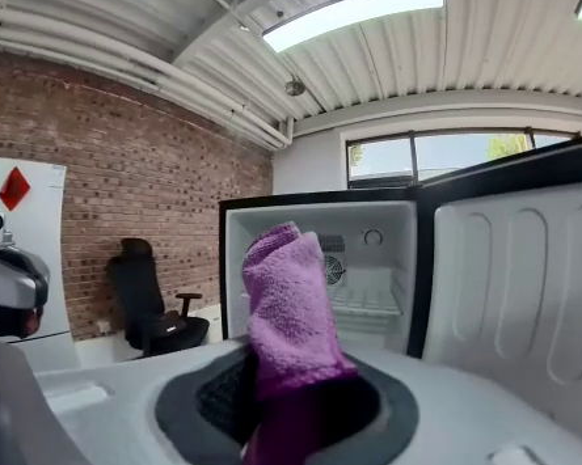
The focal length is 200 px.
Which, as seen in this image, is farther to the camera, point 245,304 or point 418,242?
point 245,304

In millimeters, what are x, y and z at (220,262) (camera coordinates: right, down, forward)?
(-157, 67, 428)

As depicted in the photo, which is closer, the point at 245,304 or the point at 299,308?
the point at 299,308

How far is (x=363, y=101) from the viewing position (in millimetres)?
2207

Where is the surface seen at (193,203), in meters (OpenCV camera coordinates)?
(-0.996, -0.301, 1.906)

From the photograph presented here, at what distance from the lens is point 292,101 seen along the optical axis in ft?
7.556

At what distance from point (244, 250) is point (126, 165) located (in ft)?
5.335

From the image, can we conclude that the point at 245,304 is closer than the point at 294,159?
Yes

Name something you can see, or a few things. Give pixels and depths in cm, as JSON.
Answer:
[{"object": "open fridge", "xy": [371, 277], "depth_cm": 48.6}, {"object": "cloth", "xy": [289, 308], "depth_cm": 8.6}]

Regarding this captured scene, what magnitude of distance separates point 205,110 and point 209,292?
1971mm

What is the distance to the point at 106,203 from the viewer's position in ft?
3.953

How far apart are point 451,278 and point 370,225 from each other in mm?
313

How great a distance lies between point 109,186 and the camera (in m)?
1.219

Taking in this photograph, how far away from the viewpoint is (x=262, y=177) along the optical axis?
2877 mm

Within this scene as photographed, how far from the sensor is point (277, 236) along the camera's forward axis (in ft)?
0.352

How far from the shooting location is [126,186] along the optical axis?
1.338 meters

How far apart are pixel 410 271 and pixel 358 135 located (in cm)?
278.2

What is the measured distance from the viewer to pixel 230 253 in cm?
42.7
